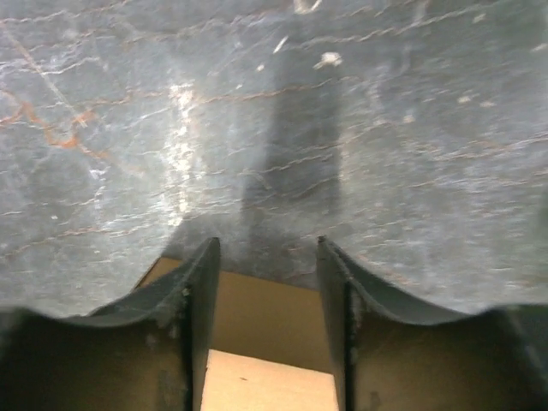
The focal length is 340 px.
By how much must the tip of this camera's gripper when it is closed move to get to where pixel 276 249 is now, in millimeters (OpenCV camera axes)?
(4, 6, 36)

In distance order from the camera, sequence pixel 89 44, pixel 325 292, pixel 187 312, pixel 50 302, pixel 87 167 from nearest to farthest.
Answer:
pixel 187 312 < pixel 325 292 < pixel 89 44 < pixel 87 167 < pixel 50 302

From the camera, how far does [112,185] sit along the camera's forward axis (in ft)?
0.575

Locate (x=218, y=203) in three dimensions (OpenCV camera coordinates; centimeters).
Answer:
(-2.8, -0.1, 17.6)

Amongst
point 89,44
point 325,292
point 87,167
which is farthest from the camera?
point 87,167

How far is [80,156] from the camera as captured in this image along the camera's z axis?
6.70 inches

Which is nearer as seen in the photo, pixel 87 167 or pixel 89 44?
pixel 89 44

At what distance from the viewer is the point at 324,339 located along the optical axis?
155 mm

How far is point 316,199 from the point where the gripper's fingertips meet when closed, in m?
0.040

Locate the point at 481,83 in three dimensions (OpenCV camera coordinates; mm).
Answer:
(94, -55, 149)

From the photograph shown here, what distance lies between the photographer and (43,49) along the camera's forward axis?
0.152m

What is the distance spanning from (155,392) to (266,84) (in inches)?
5.06

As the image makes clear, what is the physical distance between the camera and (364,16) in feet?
0.464

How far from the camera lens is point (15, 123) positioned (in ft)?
0.543

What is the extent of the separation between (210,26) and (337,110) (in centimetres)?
6.8

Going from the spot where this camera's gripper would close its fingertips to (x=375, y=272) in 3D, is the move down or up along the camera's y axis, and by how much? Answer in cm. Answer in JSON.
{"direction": "down", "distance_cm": 1.9}

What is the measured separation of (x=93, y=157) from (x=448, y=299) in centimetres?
21.0

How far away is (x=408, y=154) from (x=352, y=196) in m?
0.033

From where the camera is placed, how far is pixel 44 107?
16.2 centimetres

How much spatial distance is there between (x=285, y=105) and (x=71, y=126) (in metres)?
0.106

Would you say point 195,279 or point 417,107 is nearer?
point 195,279

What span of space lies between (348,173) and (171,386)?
12.4 cm

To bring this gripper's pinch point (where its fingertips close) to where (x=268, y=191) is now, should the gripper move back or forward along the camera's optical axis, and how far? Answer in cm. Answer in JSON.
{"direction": "forward", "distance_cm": 2.3}

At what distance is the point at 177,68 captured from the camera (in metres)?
0.153

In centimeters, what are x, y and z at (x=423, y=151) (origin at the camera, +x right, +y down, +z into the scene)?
(7.3, -2.6, 16.2)

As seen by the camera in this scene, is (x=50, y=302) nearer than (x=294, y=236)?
No

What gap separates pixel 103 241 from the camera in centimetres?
18.8
